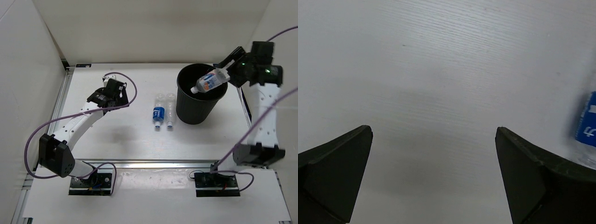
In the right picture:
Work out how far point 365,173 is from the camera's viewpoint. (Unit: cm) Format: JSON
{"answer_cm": 31.1}
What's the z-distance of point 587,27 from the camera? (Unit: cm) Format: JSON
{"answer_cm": 29.5}
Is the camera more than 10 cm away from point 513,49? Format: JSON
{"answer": true}
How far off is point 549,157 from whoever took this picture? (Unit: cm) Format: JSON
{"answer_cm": 9.3}
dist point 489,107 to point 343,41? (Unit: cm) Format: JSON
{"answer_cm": 21.0}
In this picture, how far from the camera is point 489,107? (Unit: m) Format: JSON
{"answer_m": 0.305}
